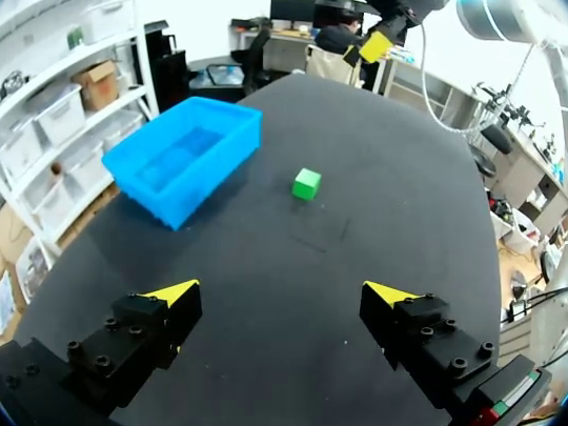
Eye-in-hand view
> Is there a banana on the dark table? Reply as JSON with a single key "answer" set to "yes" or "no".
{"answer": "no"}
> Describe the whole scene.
A black gripper with yellow-tipped fingers is open over a dark table that holds a blue plastic bin and a small green block. White shelves with storage containers stand on the left, and part of another robot arm shows at the top. In the background, a person sits near desks in what looks like a lab or workshop.
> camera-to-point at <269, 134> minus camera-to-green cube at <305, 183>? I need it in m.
About 0.124 m further away.
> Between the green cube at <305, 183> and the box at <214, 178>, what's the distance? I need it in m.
Straight line: 0.130 m.
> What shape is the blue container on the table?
It is a rectangular bin with an open top.
